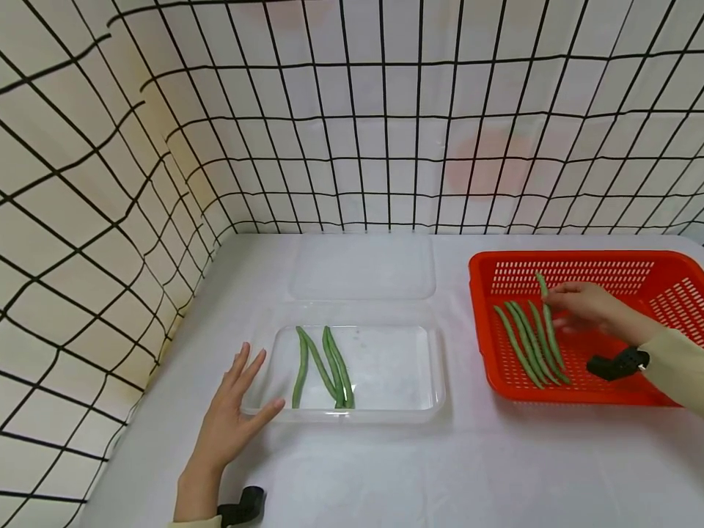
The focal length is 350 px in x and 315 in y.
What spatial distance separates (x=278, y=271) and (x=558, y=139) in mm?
574

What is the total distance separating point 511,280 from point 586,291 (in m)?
0.156

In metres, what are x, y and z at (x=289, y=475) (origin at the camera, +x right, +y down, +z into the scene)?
(-0.083, 0.315, 0.479)

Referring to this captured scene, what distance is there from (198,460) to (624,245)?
2.684ft

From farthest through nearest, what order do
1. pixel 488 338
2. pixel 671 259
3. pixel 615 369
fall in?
pixel 671 259 > pixel 488 338 > pixel 615 369

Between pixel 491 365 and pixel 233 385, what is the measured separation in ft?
1.123

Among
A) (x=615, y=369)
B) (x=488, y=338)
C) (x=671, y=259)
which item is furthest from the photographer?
(x=671, y=259)

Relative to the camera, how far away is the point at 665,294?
21.72 inches

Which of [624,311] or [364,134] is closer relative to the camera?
[624,311]

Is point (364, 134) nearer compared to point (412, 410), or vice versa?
point (412, 410)

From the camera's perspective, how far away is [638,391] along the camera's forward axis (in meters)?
0.413

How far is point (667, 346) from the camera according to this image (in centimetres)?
34.8

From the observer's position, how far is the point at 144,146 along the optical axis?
52.2 centimetres

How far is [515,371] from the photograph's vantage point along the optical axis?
0.542 metres

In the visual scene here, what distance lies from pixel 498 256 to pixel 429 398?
0.920 ft

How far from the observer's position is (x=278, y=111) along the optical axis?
0.593 meters

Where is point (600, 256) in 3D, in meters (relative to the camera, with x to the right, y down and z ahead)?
(0.416, -0.014, 0.568)

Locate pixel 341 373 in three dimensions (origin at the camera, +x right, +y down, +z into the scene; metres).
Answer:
(-0.017, 0.191, 0.560)

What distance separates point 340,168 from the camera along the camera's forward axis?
2.211ft

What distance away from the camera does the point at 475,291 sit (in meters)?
0.530

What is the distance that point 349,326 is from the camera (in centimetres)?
62.9

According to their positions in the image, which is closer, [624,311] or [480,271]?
[624,311]

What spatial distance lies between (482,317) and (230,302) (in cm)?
46.6
